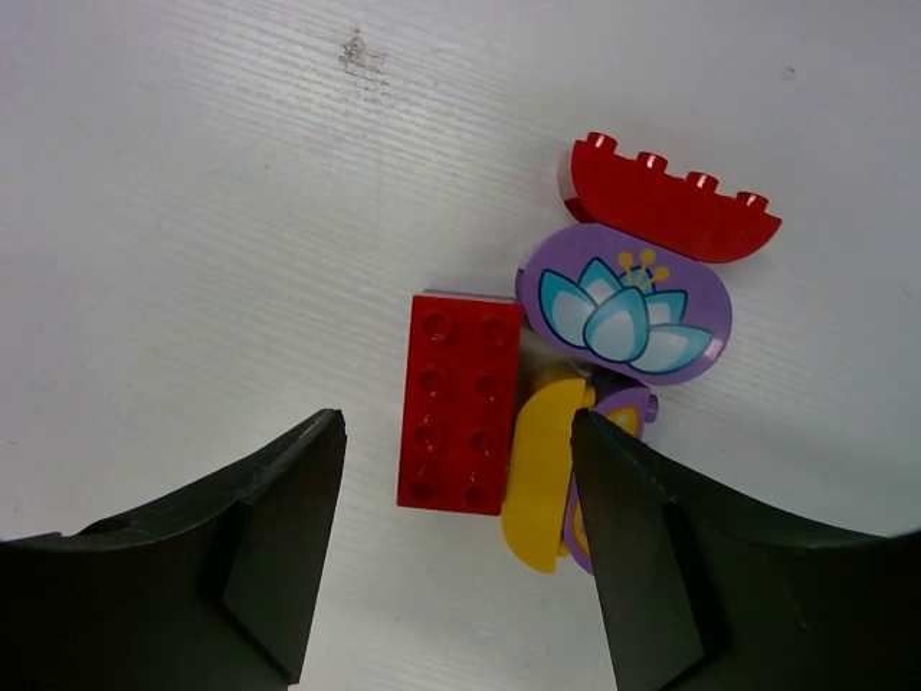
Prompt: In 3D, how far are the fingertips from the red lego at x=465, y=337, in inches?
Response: 1.0

